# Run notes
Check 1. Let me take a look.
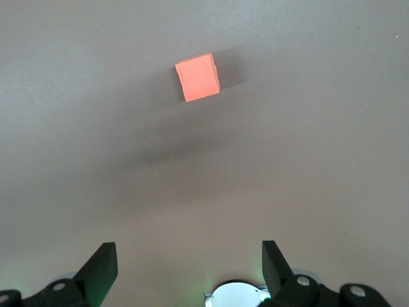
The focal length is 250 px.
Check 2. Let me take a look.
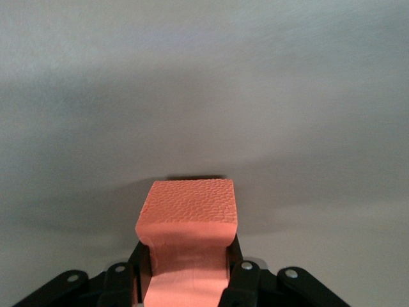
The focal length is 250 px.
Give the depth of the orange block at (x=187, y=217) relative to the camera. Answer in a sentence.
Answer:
The depth at the orange block at (x=187, y=217) is 13.5 cm.
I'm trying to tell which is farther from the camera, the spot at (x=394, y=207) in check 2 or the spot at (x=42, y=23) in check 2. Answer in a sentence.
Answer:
Between the spot at (x=42, y=23) in check 2 and the spot at (x=394, y=207) in check 2, the one that lies farther from the camera is the spot at (x=394, y=207) in check 2.
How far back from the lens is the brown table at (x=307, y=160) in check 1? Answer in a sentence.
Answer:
The distance between the lens and the brown table at (x=307, y=160) in check 1 is 51.4 cm.
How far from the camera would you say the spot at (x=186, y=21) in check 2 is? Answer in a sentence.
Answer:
The camera is separated from the spot at (x=186, y=21) in check 2 by 15.7 cm.
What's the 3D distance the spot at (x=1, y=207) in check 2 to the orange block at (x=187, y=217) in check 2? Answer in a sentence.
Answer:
As the crow flies, the spot at (x=1, y=207) in check 2 to the orange block at (x=187, y=217) in check 2 is 18.1 cm.
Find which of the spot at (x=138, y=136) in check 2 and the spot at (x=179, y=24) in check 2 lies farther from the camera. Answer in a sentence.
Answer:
When the spot at (x=138, y=136) in check 2 and the spot at (x=179, y=24) in check 2 are compared by camera distance, the farther is the spot at (x=138, y=136) in check 2.
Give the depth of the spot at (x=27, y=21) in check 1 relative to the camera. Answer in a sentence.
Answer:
Looking through the camera, the spot at (x=27, y=21) in check 1 is about 43.4 cm away.
